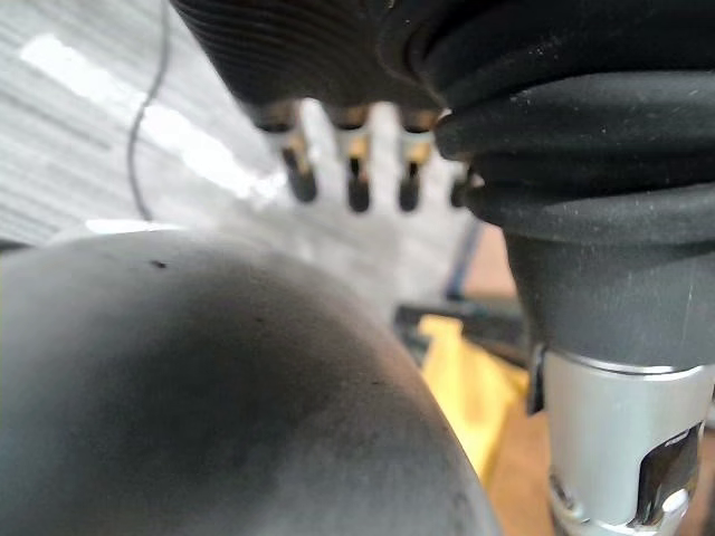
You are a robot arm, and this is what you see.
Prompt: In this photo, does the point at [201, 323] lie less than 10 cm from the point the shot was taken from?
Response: Yes.

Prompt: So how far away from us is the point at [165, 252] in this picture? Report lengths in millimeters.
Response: 118 mm.

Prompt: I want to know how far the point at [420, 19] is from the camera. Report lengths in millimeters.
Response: 61 mm.

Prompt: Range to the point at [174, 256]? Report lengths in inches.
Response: 4.6 in.

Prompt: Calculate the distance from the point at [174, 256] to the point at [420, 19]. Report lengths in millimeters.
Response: 102 mm.

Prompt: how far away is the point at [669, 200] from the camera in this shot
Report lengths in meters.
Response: 0.045 m.

